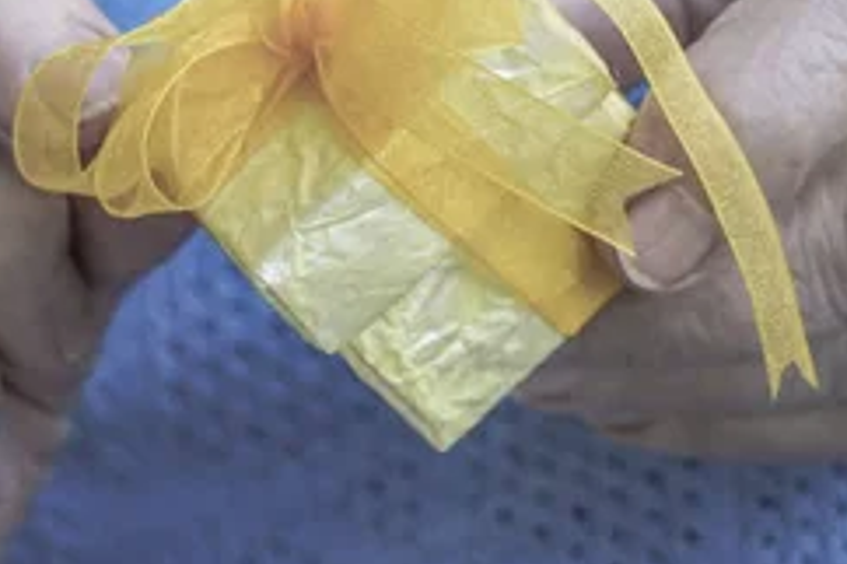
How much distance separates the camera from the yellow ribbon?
about 285 mm
